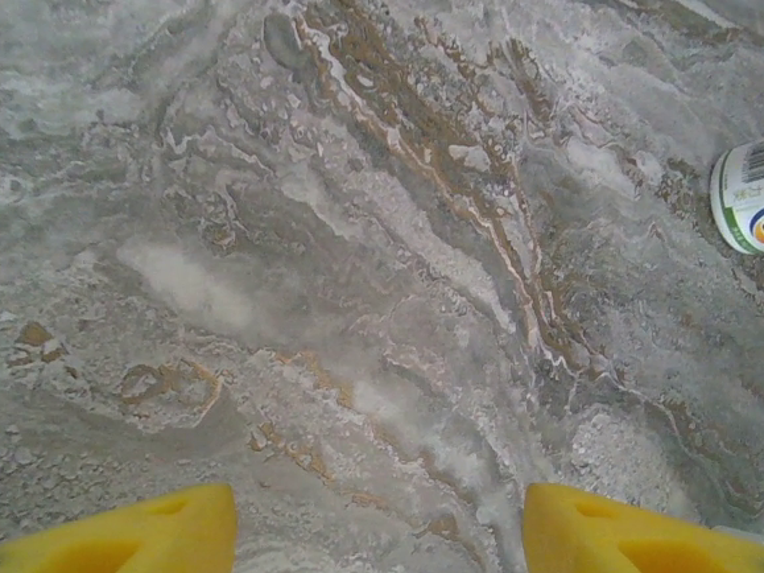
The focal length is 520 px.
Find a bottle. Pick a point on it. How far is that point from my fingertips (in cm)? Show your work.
Where the fingertips would meet: pixel (379, 512), depth: about 9.3 cm
Bottle: pixel (751, 197), depth: about 21.3 cm
Forward = object depth - fingertip depth = 21.3 - 9.3 = 12.0 cm
Right of the fingertips: about 15.6 cm
Down from the fingertips: about -8.5 cm
Straight-line distance = sqrt(forward^2 + right^2 + down^2) = sqrt(12.0^2 + 15.6^2 + (-8.5)^2) = 21.4 cm
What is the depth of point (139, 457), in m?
0.116
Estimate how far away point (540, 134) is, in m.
0.183
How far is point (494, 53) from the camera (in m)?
0.175
